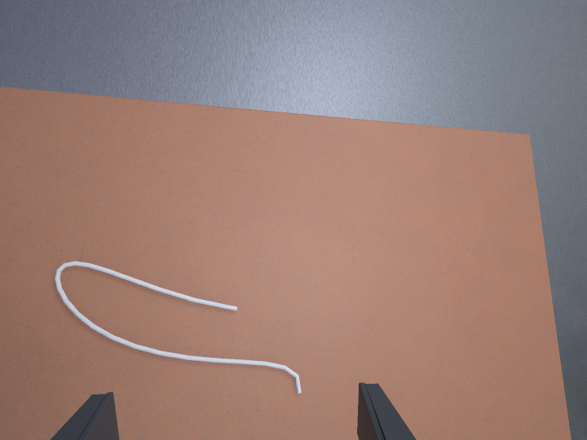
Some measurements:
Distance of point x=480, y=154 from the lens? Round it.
Approximately 47cm.
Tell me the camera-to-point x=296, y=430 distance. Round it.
36cm or so.
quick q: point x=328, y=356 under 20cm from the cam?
No.
